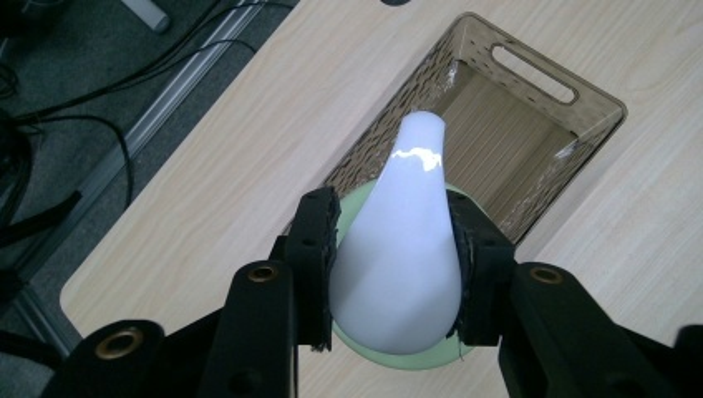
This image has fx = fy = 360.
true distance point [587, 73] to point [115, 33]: 1469 mm
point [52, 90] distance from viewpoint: 1283 mm
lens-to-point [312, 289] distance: 79 mm
